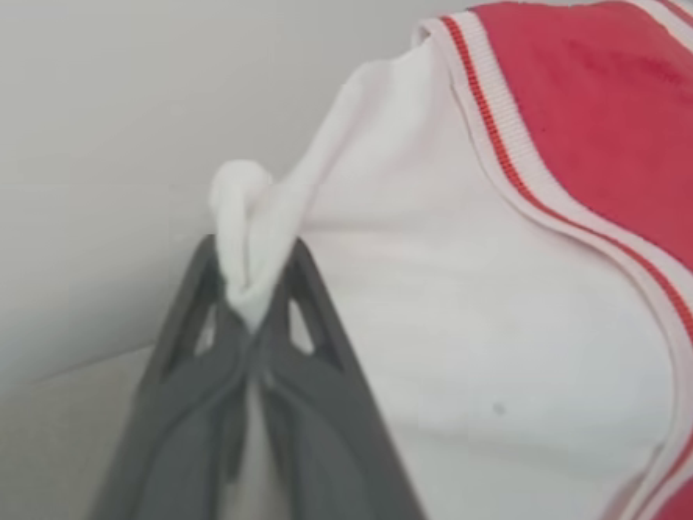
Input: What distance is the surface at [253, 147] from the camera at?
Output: About 46.5 cm.
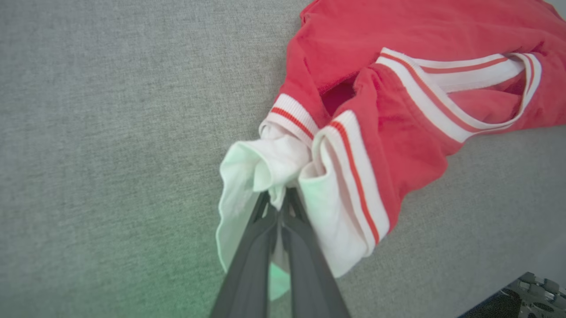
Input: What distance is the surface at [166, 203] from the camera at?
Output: About 10.6 cm.
